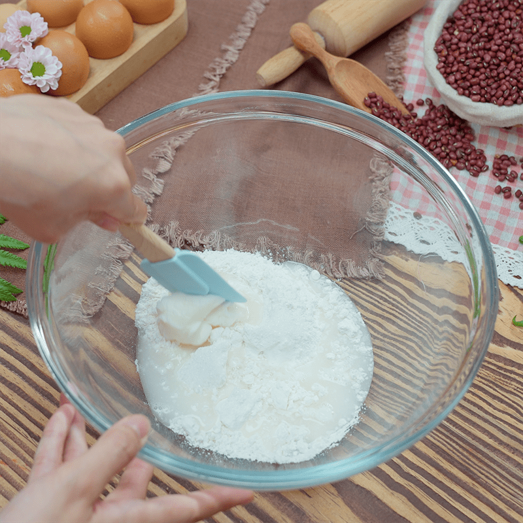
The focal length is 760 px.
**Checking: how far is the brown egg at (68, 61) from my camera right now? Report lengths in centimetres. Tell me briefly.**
Close to 55cm.

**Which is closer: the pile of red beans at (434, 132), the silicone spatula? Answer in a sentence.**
The closer one is the silicone spatula.

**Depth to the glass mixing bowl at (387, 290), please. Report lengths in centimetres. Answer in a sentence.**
The depth is 52cm.

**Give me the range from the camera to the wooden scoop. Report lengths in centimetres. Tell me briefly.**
58cm from the camera.

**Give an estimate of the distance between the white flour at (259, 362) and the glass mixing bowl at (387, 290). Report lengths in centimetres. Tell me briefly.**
About 10cm.

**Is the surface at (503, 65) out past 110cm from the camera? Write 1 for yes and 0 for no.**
0

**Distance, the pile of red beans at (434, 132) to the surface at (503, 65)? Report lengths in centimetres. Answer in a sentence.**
They're about 7cm apart.

